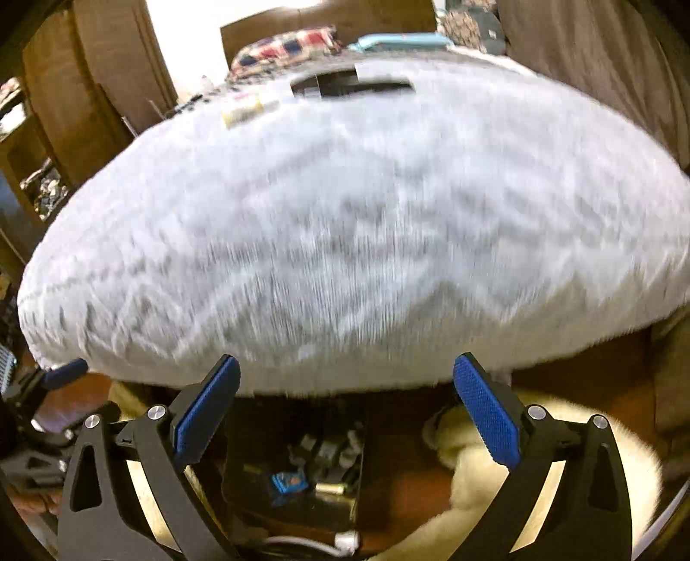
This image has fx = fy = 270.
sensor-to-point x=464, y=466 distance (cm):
24.1
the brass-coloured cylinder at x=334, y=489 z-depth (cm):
40.5
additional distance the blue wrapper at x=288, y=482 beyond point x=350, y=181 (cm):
26.8
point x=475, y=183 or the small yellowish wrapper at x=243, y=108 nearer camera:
point x=475, y=183
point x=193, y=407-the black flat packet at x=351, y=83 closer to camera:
point x=193, y=407
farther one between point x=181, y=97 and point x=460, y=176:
point x=181, y=97
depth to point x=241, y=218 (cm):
14.6
